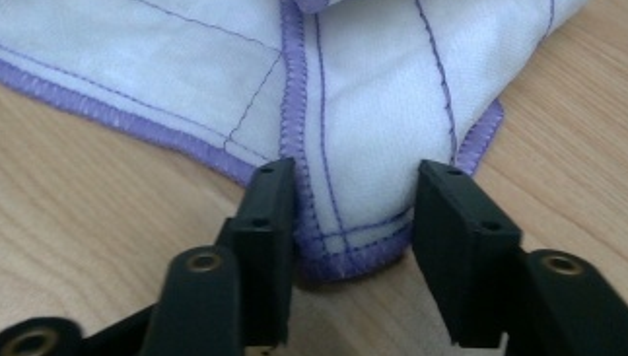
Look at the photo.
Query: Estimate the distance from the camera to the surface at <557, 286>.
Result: approximately 60 millimeters
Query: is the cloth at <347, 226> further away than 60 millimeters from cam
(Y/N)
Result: Y
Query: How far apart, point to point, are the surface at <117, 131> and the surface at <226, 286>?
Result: approximately 74 millimeters
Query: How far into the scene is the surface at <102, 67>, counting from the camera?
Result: approximately 121 millimeters
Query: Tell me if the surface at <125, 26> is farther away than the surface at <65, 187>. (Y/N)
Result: Y
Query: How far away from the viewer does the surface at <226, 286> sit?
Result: approximately 61 millimeters
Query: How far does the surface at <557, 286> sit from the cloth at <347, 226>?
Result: approximately 41 millimeters
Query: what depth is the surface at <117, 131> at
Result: approximately 116 millimeters
